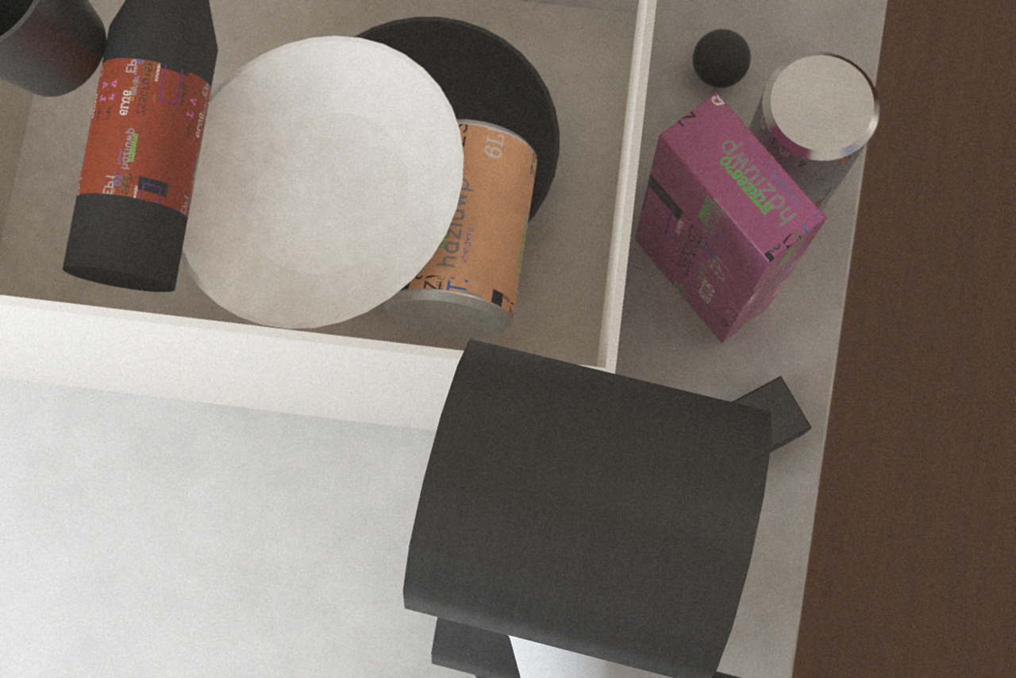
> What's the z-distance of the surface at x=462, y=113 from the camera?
0.902 meters.
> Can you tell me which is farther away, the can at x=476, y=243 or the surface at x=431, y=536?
The can at x=476, y=243.
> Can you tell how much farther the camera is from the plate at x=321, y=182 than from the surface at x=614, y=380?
0.333 meters.
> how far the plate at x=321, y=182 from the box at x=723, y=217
0.234 meters.
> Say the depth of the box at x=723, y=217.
0.711 meters.
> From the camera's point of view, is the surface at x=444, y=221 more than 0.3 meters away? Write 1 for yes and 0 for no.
1
